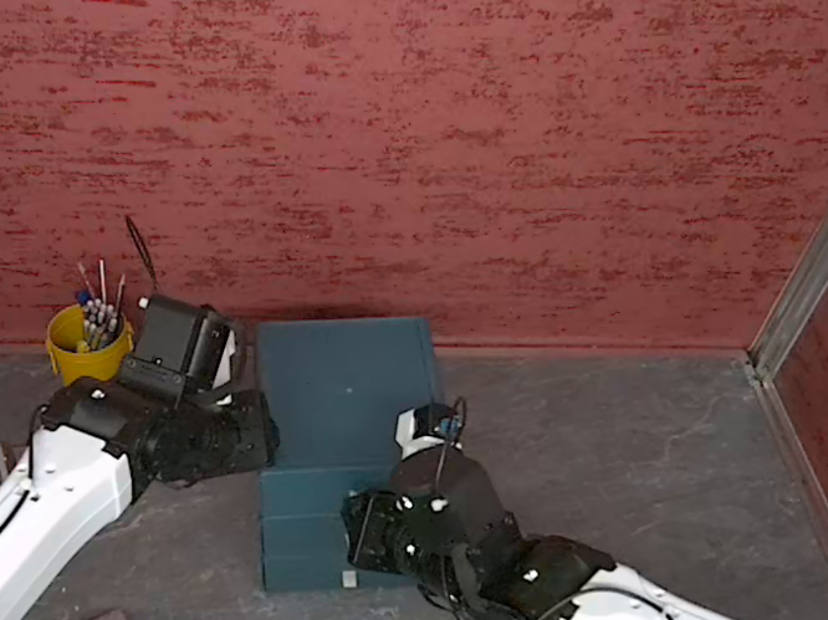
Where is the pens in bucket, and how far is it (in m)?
(101, 312), 1.034 m
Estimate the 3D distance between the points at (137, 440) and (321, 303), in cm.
66.8
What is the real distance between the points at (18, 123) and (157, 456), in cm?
58.0
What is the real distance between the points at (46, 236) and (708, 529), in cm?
87.7
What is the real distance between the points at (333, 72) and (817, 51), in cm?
50.7
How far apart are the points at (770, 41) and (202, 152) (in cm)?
61.1
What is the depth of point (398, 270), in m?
1.168
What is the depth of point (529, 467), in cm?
111.9
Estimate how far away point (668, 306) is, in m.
1.215
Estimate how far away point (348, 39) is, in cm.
92.2
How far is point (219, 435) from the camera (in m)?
0.727
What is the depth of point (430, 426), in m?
0.741
